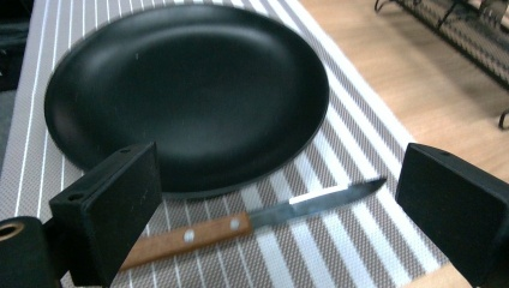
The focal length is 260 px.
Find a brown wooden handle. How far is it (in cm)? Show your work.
Pixel: (183, 240)
Edge pixels: (180, 228), (186, 251)
Span in the image = sqrt((186 - 180)^2 + (251 - 228)^2) = 24 px
Actual span: about 1.4 cm
Distance = focal length * actual span / span in the image = 260 * 1.4 / 24 = 15.2 cm
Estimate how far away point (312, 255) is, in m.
0.160
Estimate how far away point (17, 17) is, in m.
1.137
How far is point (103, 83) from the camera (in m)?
0.219
